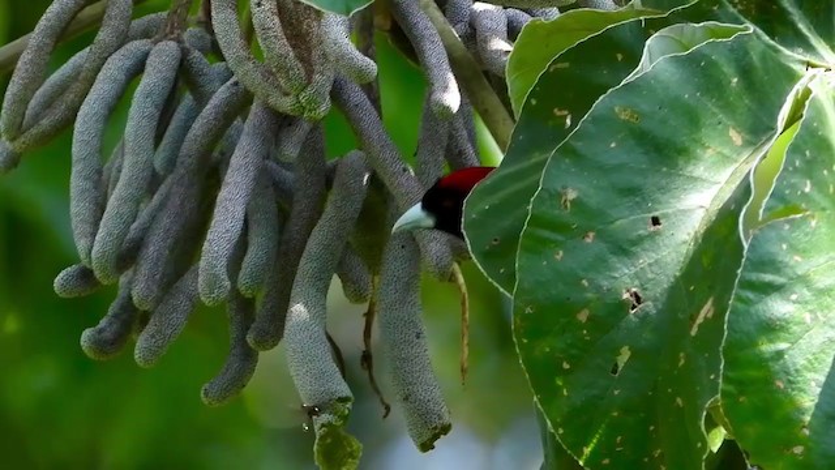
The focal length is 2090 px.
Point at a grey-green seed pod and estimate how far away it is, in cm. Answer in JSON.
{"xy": [316, 287], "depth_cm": 77.8}
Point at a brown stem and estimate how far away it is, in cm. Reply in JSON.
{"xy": [367, 350], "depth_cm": 87.6}
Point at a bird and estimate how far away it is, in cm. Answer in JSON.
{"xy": [442, 203], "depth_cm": 84.2}
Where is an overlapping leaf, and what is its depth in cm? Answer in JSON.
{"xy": [551, 129], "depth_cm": 71.2}
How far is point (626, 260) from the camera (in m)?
0.66
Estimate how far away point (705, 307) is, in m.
0.66
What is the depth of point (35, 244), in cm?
112.6
